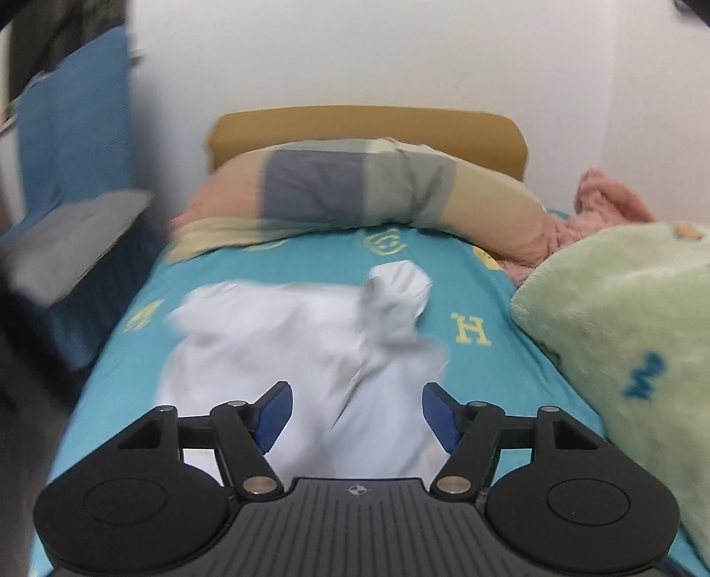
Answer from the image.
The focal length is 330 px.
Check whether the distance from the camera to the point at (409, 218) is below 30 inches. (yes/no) yes
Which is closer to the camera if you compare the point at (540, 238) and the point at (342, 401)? the point at (342, 401)
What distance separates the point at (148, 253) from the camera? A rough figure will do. 29 inches
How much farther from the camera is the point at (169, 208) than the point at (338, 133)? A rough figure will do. 10 inches
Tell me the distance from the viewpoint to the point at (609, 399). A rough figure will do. 9 inches
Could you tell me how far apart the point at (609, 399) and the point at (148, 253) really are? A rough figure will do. 38 inches
